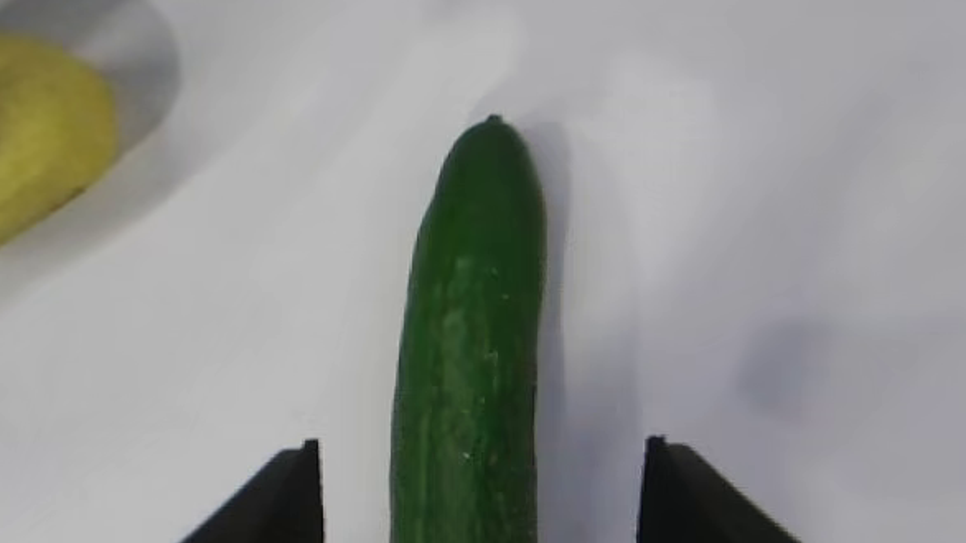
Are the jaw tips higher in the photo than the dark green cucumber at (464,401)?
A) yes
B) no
B
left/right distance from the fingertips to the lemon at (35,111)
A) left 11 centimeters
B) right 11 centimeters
A
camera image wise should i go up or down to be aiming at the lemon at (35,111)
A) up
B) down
A
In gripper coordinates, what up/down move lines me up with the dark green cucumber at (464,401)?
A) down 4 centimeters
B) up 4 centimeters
A
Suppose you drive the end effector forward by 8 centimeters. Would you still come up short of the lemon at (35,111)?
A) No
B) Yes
B
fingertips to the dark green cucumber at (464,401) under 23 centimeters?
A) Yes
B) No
A
